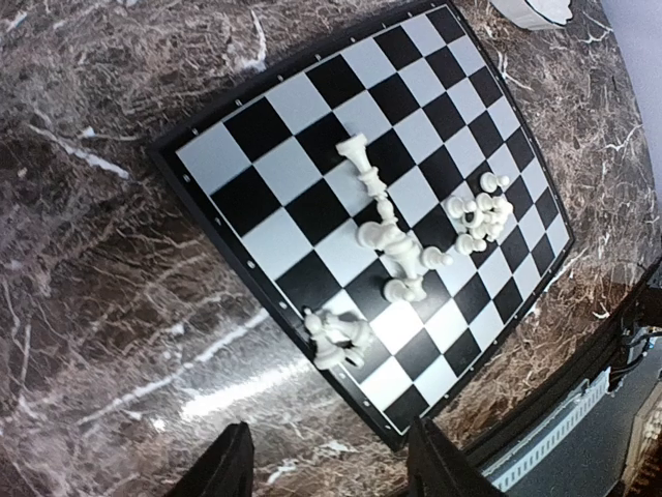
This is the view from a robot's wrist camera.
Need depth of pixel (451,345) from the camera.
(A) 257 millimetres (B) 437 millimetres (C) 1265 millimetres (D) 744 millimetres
A
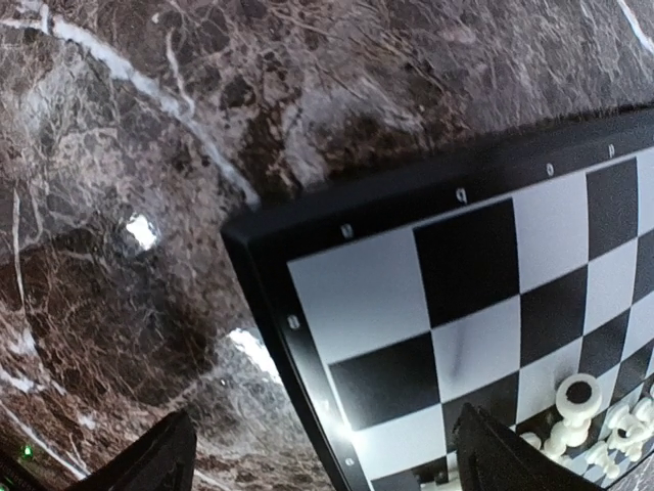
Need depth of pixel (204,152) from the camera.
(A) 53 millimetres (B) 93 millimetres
B
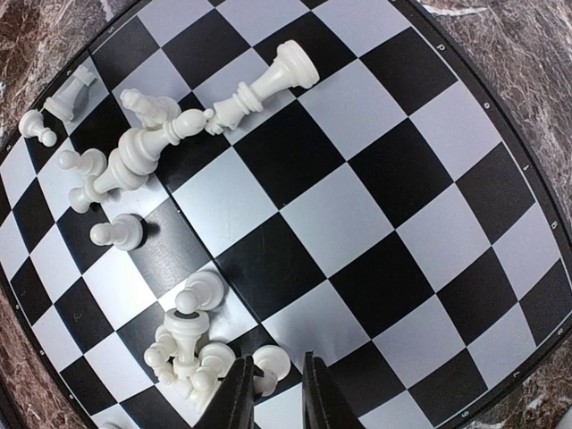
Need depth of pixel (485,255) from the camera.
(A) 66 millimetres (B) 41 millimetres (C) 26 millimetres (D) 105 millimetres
D
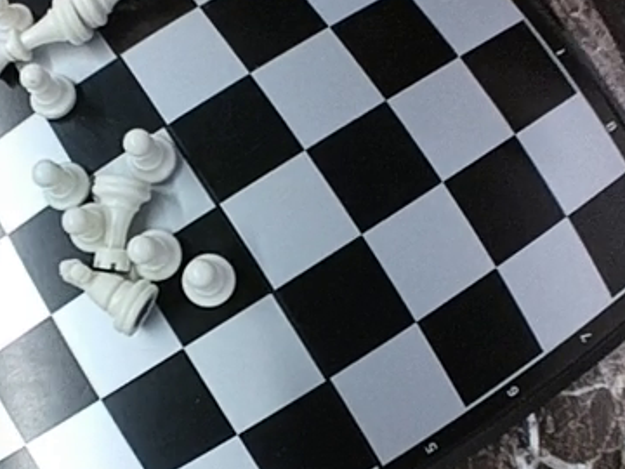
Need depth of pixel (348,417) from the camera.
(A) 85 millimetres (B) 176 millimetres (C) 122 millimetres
B
